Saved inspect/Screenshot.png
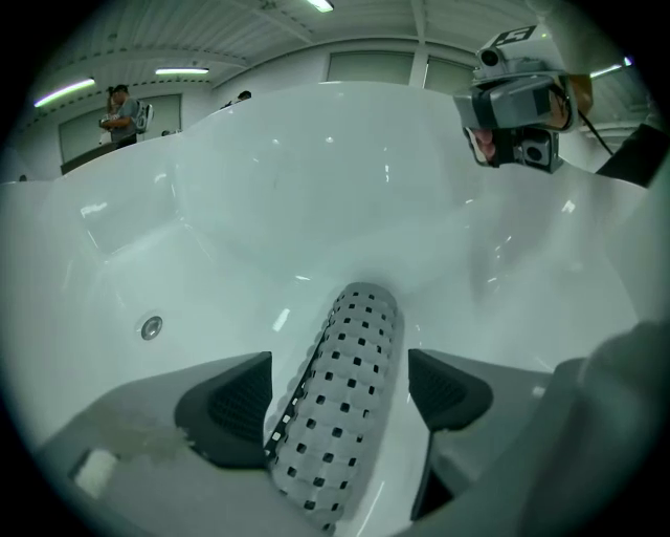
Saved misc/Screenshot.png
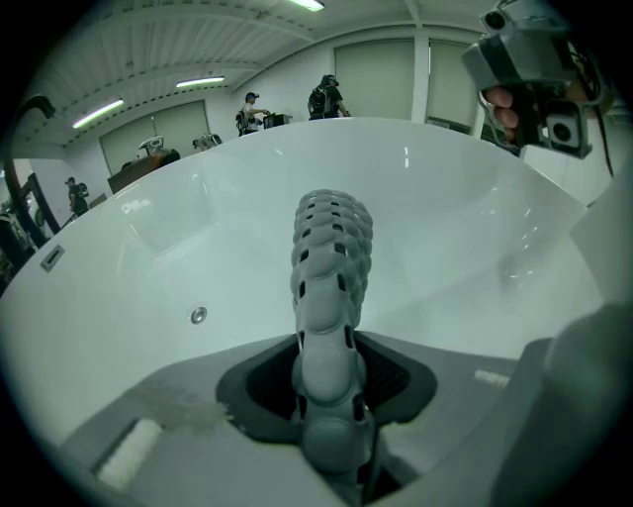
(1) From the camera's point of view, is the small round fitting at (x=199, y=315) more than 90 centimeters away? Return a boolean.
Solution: false
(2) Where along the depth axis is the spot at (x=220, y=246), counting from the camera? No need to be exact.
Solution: approx. 67 centimeters
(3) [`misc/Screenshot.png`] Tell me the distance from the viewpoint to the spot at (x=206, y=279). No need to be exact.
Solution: approx. 53 centimeters
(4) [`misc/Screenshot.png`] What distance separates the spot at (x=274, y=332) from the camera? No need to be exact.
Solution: approx. 40 centimeters
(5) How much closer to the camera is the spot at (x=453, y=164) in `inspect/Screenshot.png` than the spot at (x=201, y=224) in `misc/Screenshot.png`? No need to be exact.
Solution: 53 centimeters
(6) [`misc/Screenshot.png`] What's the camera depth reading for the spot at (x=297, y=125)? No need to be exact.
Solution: approx. 31 centimeters
